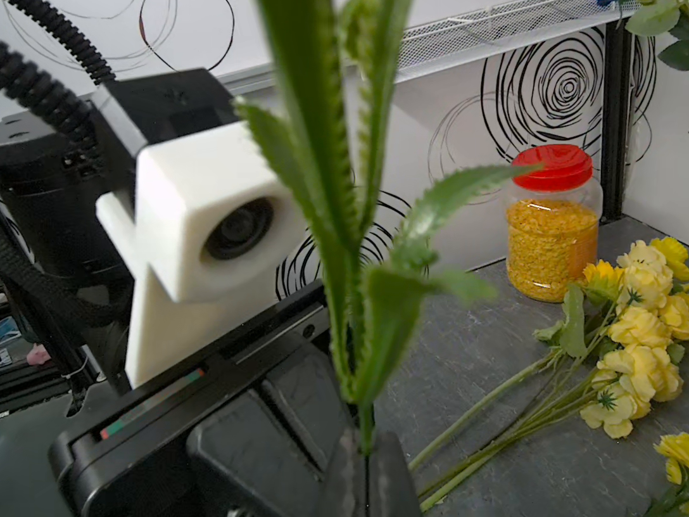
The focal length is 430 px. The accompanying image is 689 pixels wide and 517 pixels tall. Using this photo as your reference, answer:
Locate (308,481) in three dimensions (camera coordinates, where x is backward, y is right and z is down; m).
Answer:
(-0.115, -0.009, 0.052)

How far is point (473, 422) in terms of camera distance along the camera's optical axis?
525mm

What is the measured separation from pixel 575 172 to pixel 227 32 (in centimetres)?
51.6

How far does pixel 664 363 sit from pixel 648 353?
1.02 inches

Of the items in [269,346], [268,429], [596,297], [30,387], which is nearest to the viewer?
[268,429]

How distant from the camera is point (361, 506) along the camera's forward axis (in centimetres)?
7.5

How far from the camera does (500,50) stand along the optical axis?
22.50 inches

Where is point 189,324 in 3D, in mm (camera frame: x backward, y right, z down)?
(-133, -46, 18)

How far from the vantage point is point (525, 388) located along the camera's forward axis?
54.2 cm

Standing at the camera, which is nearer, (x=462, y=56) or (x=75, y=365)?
(x=462, y=56)

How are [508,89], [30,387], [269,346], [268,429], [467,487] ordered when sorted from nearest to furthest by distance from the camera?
[268,429] < [269,346] < [467,487] < [508,89] < [30,387]

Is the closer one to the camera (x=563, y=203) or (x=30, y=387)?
(x=563, y=203)

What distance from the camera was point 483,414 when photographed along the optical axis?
0.530 metres

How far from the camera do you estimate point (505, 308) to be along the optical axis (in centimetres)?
66.6

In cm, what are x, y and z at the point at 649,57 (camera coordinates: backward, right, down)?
(-68.0, 53.1, -32.5)

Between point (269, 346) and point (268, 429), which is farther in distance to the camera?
point (269, 346)

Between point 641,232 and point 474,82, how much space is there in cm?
40.4

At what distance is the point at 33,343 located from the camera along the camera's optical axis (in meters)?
0.879

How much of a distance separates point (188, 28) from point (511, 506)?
65.8cm

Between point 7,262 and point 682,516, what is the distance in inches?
20.88

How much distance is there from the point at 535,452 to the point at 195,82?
508 mm

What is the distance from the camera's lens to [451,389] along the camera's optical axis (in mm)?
568

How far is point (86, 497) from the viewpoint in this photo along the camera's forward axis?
0.365ft
